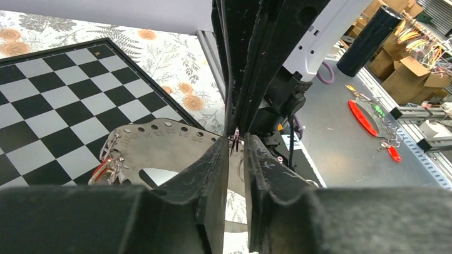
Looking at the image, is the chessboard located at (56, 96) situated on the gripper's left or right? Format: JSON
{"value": "left"}
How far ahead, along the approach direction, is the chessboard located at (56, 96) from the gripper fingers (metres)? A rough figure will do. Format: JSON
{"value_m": 0.17}
